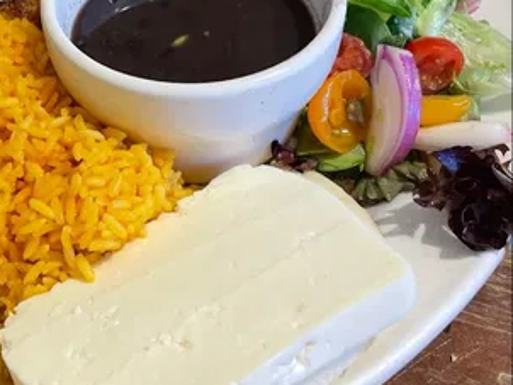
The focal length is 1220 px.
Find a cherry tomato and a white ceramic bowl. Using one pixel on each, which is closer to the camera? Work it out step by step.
Cherry tomato: pixel (340, 111), depth: about 40.5 cm
White ceramic bowl: pixel (196, 107), depth: about 36.7 cm
Compare the depths: 36.7 < 40.5
Closer to the camera: white ceramic bowl
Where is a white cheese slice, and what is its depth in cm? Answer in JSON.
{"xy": [204, 323], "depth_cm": 32.9}
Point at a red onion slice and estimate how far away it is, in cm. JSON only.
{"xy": [393, 109], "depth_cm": 39.4}
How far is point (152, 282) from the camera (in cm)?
34.4
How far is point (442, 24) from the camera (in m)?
0.434
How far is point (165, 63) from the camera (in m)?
0.392
